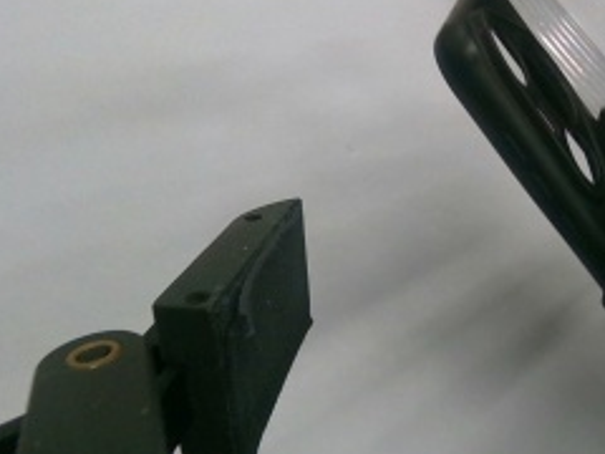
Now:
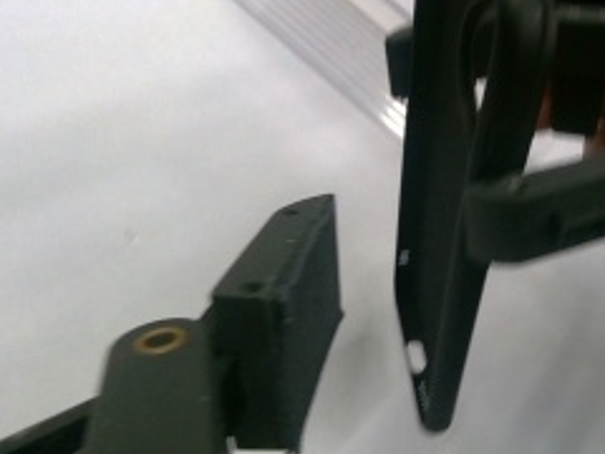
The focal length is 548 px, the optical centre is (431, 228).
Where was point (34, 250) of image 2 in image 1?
[282, 147]
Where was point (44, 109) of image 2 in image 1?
[289, 28]
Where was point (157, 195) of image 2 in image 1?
[372, 120]
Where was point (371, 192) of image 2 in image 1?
hidden
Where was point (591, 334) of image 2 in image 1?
out of view
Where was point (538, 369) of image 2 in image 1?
out of view
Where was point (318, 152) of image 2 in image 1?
hidden
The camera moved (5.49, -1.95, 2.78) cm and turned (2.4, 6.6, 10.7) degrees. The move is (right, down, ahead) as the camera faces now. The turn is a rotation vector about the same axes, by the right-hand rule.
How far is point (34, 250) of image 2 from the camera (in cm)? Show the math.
Same point in image 1: (282, 147)
Lens distortion: small
Corrected for the turn = (282, 147) rotated by (-2.4, -6.6, -10.7) degrees = (202, 203)
Shift in x = 202 - 34 = 168 px
Pixels from centre = 202 - 431 = -229 px
Depth = (focal length · move right - pixels from centre · move ahead) / shift = (548 · 5.49 - (-229) · 2.78) / 168 = (3008.52 - (-636.62)) / 168 = 3645.14 / 168 = 21.7 cm
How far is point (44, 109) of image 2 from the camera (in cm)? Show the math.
Same point in image 1: (289, 28)
Lens distortion: small
Corrected for the turn = (289, 28) rotated by (-2.4, -6.6, -10.7) degrees = (188, 82)
Shift in x = 188 - 44 = 144 px
Pixels from centre = 188 - 431 = -243 px
Depth = (focal length · move right - pixels from centre · move ahead) / shift = (548 · 5.49 - (-243) · 2.78) / 144 = (3008.52 - (-675.54)) / 144 = 3684.06 / 144 = 25.6 cm
